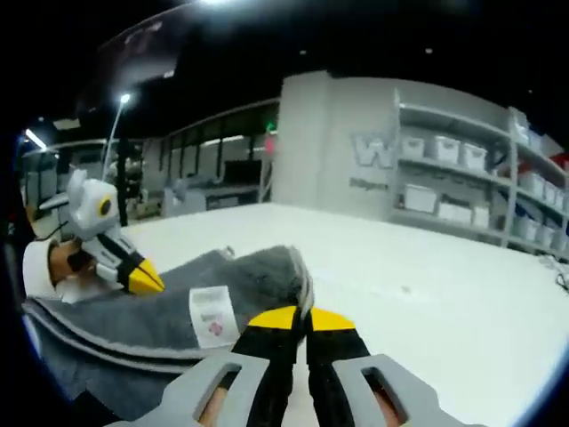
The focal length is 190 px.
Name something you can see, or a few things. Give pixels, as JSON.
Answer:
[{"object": "small white fabric label", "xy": [212, 318]}]

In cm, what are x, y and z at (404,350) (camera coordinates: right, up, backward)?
(12.0, -14.2, -14.5)

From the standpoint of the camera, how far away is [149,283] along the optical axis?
17.9 centimetres

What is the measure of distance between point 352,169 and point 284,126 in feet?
3.95

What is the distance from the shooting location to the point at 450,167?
54.59 inches

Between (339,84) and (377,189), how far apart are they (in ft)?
5.62

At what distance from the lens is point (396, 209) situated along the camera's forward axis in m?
1.92

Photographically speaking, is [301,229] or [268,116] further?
[268,116]

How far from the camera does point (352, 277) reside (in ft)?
1.02

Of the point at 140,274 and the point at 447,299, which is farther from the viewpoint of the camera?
the point at 447,299

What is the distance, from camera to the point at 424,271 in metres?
0.33

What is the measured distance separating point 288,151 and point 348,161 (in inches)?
34.57

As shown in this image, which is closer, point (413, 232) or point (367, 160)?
point (413, 232)

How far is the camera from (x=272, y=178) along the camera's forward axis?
9.264 feet

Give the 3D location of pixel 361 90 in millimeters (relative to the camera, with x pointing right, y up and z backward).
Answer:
(960, 1918, -2172)

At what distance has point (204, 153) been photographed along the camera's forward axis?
415.3 centimetres

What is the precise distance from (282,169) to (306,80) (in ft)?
4.97

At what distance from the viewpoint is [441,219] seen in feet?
5.52
